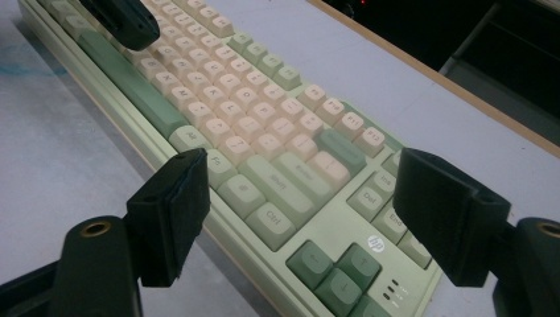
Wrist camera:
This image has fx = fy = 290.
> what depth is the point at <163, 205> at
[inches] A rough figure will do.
About 3 in
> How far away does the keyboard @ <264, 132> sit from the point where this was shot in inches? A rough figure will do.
About 8 in
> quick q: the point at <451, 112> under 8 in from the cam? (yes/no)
No
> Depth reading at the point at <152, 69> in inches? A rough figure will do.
About 8 in
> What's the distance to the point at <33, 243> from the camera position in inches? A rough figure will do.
About 5 in
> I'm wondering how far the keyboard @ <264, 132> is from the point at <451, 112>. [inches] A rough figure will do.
About 11 in
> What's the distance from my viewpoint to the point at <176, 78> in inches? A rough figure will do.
About 8 in
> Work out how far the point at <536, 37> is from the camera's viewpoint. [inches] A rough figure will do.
About 47 in
